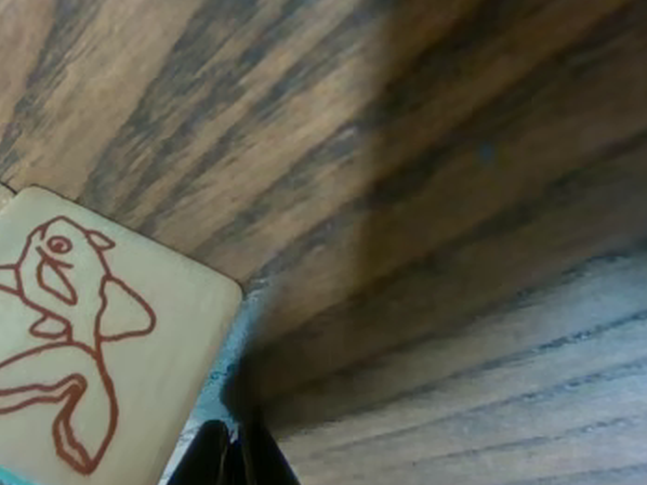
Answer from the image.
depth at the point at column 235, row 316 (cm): 7.0
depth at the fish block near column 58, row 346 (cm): 6.0
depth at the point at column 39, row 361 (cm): 5.8
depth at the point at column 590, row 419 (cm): 7.3
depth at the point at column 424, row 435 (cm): 8.4
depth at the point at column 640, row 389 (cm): 6.8
